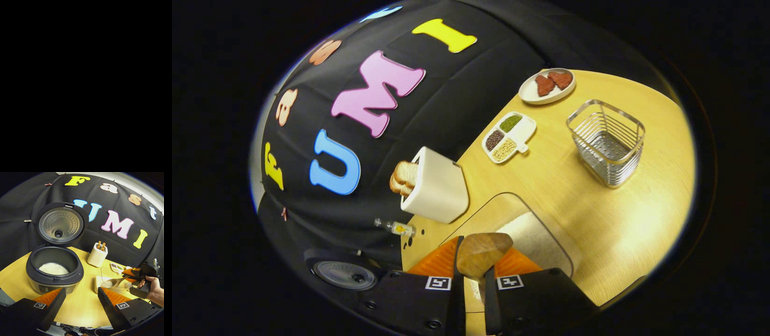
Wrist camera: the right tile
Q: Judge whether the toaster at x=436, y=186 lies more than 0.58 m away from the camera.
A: no
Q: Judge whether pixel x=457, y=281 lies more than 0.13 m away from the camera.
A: no
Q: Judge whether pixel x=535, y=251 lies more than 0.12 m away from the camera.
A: yes
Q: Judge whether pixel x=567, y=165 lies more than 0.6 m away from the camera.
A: no
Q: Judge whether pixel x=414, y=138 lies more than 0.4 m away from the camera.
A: yes
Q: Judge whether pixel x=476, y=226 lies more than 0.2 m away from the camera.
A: yes
